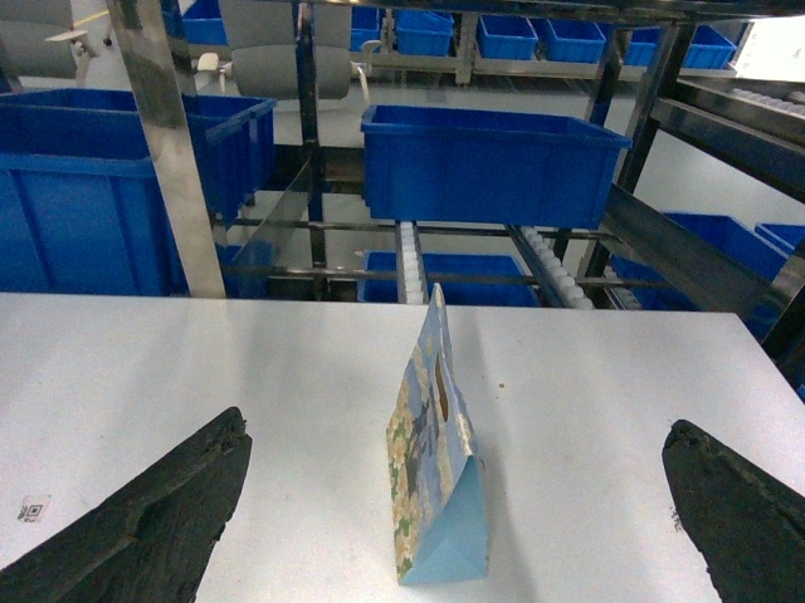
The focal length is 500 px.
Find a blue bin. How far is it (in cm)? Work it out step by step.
Pixel: (544, 166)
Edges: (364, 161), (612, 172)
Size in the image = √((612 − 364)² + (172 − 161)²) = 248 px
Physical size ≈ 44.4 cm
Distance from the camera = focal length × physical size ÷ size in the image = 500 × 44.4 ÷ 248 = 89.5 cm
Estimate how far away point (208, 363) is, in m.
0.46
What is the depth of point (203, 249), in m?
0.48
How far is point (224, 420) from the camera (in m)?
0.09
